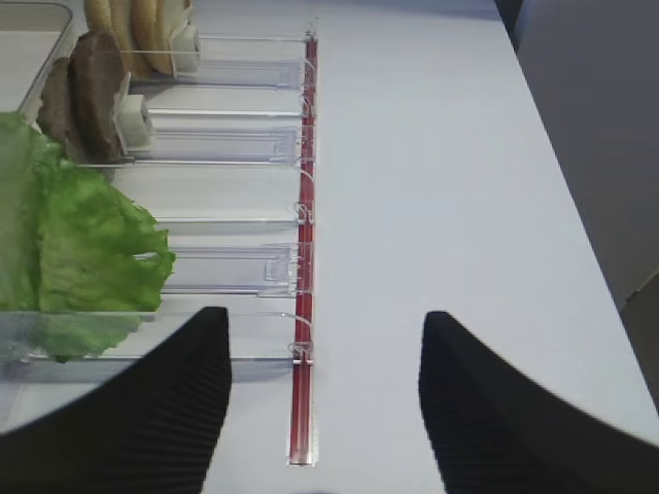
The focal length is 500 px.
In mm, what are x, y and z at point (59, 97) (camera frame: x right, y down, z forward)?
(-163, -80, 303)

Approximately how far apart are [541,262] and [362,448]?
0.176 meters

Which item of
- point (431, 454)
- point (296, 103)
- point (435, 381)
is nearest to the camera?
point (435, 381)

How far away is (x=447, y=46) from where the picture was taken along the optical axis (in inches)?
19.68

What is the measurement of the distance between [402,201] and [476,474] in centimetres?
30.3

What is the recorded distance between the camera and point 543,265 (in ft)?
1.140

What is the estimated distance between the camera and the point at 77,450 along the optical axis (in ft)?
0.199

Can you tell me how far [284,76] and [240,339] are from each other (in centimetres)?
26.1

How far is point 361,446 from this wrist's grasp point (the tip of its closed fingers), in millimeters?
177

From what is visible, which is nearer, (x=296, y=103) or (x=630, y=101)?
(x=296, y=103)

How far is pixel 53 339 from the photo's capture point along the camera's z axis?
0.947 feet

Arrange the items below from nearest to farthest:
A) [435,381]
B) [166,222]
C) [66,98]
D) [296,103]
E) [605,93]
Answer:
[435,381] → [66,98] → [166,222] → [296,103] → [605,93]

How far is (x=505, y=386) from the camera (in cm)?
8.3

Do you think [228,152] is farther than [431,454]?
Yes

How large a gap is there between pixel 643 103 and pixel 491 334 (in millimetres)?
486

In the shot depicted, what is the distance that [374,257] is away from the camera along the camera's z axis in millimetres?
347

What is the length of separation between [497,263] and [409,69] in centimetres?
22.2

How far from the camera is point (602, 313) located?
32.7cm

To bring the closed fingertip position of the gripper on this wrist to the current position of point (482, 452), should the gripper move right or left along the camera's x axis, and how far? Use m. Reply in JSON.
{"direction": "right", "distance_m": 0.024}

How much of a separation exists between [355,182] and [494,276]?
0.406ft

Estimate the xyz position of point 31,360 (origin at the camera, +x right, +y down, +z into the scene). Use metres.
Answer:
(-0.175, 0.075, 0.295)

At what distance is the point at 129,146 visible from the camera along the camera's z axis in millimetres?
384

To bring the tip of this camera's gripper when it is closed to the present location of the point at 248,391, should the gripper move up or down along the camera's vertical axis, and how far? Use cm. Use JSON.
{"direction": "down", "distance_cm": 6.7}

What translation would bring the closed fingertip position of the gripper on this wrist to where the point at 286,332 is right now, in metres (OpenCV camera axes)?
(-0.028, 0.038, 0.189)

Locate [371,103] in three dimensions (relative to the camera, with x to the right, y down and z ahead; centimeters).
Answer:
(3.4, -11.4, 44.5)

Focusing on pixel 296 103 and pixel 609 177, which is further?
pixel 609 177

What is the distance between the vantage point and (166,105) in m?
0.434
